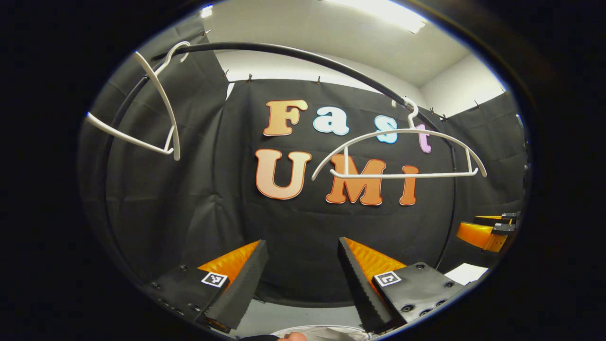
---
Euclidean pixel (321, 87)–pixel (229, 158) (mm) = 909
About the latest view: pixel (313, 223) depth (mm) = 865
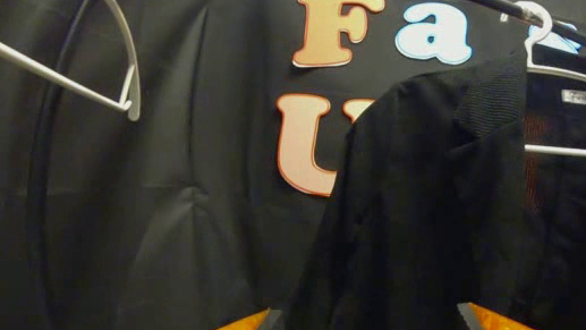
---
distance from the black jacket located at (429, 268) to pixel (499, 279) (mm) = 82
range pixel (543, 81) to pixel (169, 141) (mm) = 959
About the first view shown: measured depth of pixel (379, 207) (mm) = 851
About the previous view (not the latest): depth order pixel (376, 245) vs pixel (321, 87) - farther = pixel (321, 87)
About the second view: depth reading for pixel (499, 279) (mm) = 279
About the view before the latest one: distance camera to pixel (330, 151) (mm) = 959
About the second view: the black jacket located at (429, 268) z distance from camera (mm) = 348
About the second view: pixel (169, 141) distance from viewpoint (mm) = 1029
